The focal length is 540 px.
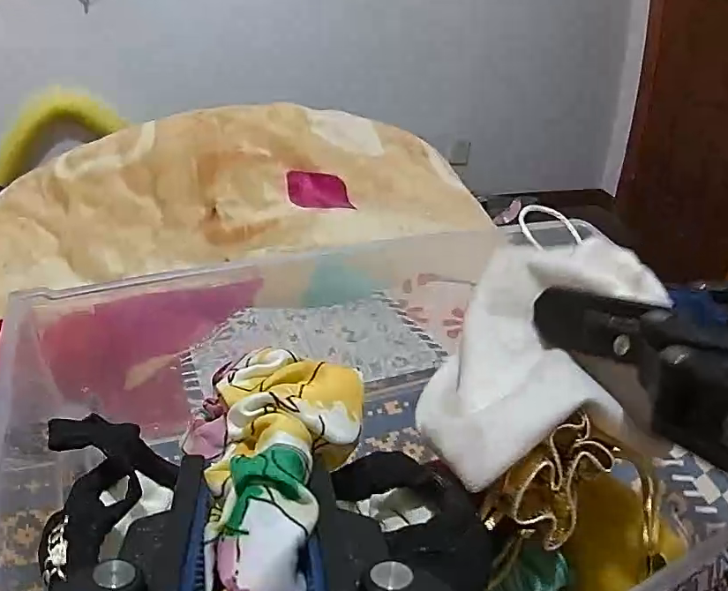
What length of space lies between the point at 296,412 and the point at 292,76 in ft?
4.965

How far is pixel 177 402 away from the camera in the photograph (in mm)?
210

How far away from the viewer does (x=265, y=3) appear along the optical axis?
131.9 centimetres

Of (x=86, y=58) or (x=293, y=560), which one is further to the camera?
(x=86, y=58)

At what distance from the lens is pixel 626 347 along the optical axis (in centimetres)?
12.0

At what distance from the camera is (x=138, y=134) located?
68.7 centimetres

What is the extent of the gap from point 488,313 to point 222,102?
1.429 meters

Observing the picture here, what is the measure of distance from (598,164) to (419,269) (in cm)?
234.3

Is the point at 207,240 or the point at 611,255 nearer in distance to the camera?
the point at 611,255

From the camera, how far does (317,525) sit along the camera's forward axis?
0.092m

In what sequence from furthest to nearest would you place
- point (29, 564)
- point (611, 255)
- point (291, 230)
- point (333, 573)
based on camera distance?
point (291, 230) → point (611, 255) → point (29, 564) → point (333, 573)

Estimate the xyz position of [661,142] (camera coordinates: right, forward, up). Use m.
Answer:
(1.258, 1.951, 0.638)

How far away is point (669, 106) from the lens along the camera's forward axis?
73.43 inches

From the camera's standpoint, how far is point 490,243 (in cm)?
24.1

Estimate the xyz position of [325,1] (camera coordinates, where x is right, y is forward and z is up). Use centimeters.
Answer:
(-7.6, 138.8, 84.0)

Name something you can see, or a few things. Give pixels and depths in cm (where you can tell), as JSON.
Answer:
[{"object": "white pouch", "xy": [514, 356], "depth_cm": 15.5}, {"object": "wooden door", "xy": [709, 12]}, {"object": "peach blanket", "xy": [223, 189], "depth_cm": 66.1}, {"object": "clear plastic box", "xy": [117, 303]}]

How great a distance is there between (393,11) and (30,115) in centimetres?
108.0

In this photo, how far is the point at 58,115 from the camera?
1199mm
